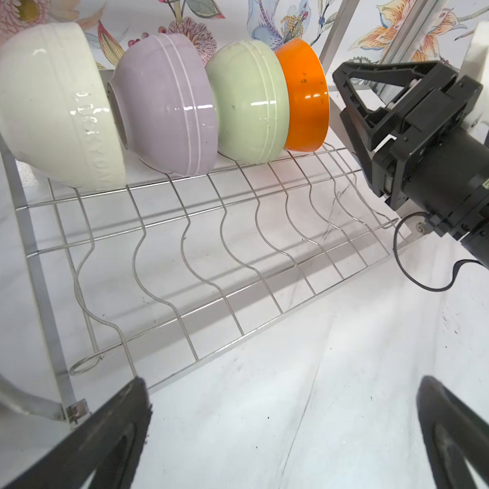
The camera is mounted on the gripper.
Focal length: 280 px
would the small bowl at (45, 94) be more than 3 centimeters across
Yes
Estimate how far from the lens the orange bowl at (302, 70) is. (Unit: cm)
The camera is 28.2 centimeters from the orange bowl at (302, 70).
